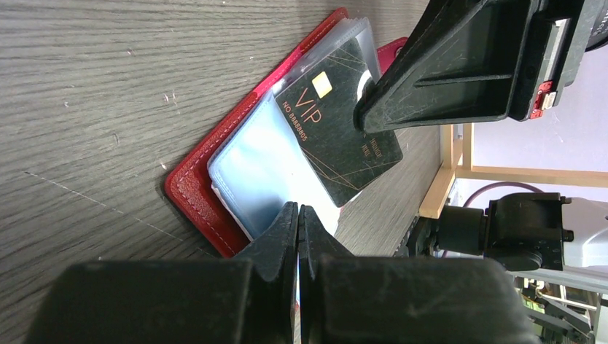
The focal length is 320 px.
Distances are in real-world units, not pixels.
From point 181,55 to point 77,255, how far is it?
0.069 metres

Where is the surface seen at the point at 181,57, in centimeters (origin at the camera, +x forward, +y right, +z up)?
(10.7, -4.2, 3.9)

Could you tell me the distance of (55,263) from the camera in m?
0.080

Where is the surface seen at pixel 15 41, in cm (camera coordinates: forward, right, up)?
(7.2, -6.6, 3.0)

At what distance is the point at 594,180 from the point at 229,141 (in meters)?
0.483

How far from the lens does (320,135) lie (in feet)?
0.547

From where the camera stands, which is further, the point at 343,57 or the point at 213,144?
the point at 343,57

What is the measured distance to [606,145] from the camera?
54.8 centimetres

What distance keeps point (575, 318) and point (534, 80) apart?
137.5cm

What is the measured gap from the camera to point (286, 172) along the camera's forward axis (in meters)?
0.151

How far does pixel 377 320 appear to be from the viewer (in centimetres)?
3.0

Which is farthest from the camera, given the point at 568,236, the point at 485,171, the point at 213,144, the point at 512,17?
the point at 485,171

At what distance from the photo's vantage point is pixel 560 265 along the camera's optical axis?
1.128ft

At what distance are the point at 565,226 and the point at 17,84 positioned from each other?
44.3cm

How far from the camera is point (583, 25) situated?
14.4cm

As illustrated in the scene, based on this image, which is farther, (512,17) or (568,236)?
(568,236)

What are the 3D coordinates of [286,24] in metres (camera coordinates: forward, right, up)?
(0.154, -0.009, 0.072)

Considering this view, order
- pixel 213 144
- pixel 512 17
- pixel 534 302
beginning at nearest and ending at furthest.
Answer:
pixel 213 144, pixel 512 17, pixel 534 302

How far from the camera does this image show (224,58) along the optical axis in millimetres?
123

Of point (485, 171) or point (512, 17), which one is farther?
point (485, 171)

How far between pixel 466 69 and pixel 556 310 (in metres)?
1.386

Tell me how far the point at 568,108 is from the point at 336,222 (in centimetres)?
59.6

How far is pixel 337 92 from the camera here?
0.165 meters
